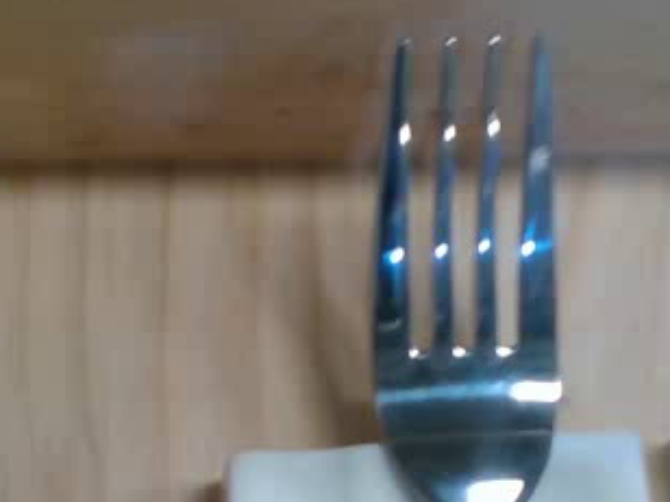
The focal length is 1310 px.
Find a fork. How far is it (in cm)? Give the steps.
Pixel: (468, 413)
Edges: (392, 454), (549, 454)
Size in pixels = 549 - 392 = 157 px
Real size ≈ 2.7 cm
Depth = focal length * real size / size in pixels = 1310 * 2.7 / 157 = 22.5 cm
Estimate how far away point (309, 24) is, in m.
0.23
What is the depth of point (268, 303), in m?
0.26
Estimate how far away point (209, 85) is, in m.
0.24
